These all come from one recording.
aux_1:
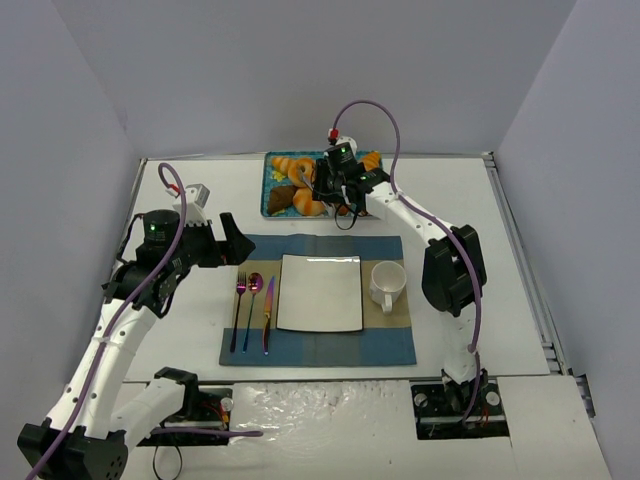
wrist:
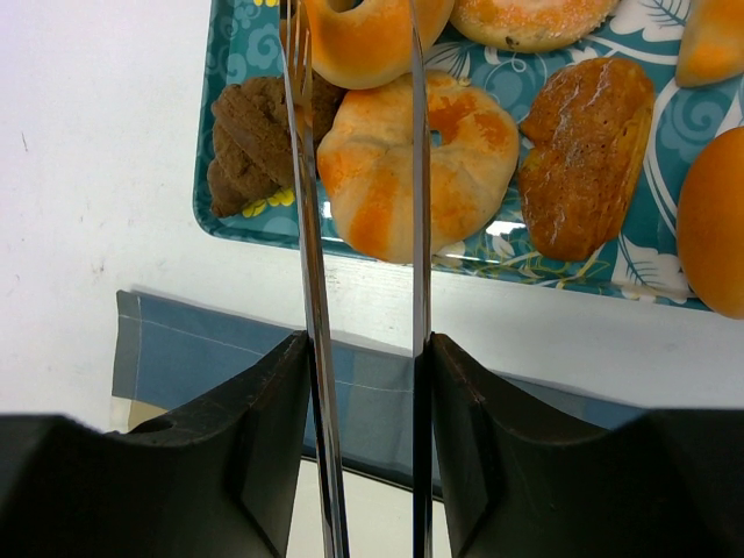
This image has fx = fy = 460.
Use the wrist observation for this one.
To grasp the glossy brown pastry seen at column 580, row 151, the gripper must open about 53 millimeters.
